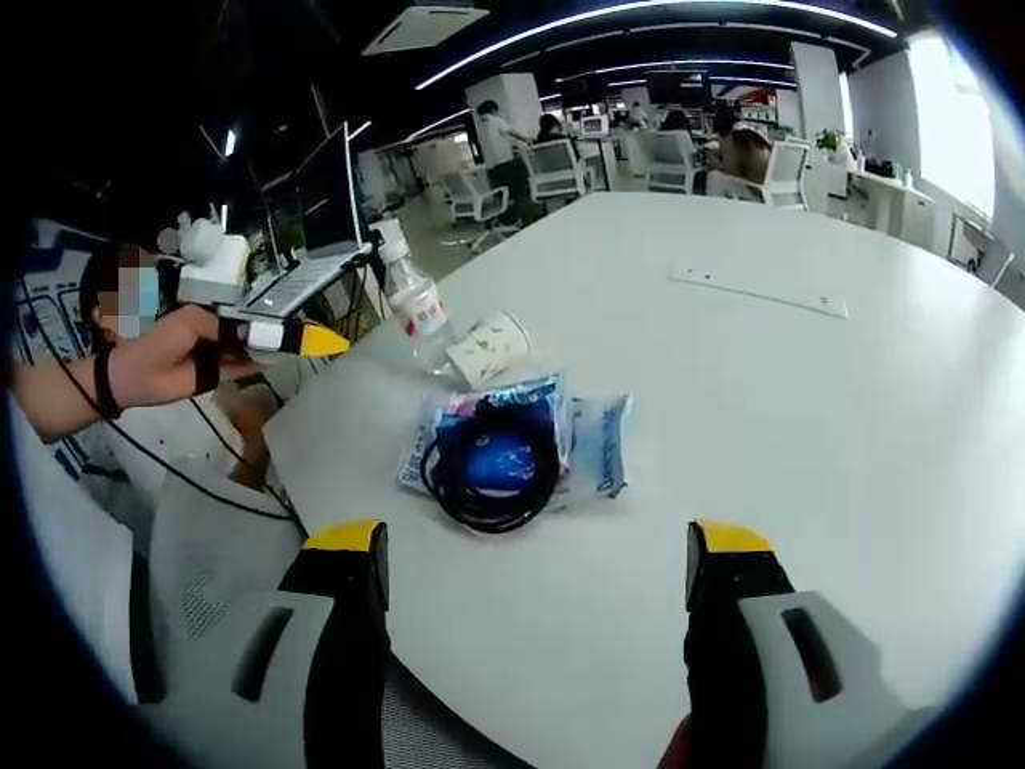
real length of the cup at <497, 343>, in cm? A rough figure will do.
8 cm
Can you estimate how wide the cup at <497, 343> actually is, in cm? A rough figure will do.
6 cm
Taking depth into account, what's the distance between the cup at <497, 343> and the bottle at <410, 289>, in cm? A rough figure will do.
11 cm
